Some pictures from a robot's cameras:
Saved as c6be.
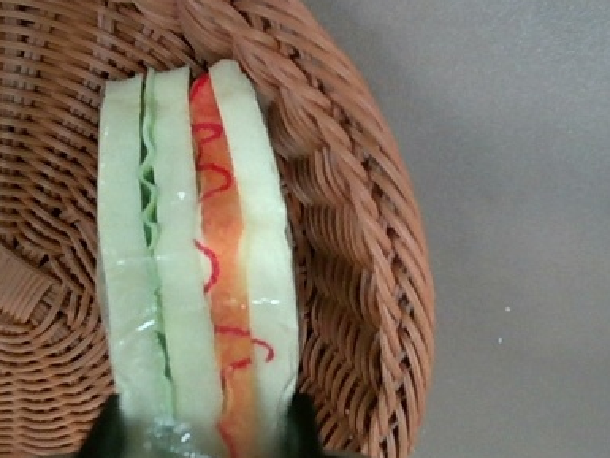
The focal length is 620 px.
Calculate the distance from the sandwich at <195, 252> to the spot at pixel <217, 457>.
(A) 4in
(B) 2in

(B) 2in

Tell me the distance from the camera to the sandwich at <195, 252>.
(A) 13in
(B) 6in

(B) 6in

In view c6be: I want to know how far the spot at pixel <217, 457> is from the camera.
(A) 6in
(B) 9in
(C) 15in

(A) 6in

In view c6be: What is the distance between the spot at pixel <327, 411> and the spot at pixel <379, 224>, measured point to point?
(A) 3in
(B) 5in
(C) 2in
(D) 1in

(A) 3in

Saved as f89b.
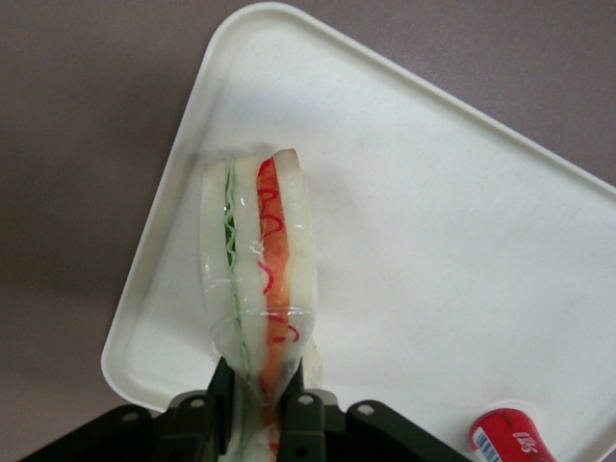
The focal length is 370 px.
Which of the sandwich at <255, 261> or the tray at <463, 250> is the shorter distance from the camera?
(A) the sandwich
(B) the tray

(A) the sandwich

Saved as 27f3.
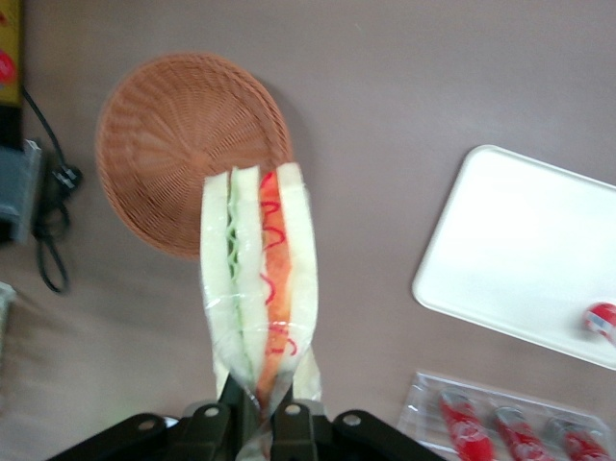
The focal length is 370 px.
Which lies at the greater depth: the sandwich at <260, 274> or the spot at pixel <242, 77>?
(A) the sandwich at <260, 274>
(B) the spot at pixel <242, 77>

(B) the spot at pixel <242, 77>

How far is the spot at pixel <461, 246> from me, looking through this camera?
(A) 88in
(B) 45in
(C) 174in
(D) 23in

(D) 23in

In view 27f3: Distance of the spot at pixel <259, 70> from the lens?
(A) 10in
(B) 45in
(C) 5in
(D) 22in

(D) 22in

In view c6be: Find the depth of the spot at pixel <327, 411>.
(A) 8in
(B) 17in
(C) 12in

(A) 8in

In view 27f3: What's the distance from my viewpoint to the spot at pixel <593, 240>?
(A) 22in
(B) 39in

(A) 22in

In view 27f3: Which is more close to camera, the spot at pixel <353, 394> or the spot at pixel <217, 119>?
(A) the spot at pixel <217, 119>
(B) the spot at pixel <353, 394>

(A) the spot at pixel <217, 119>

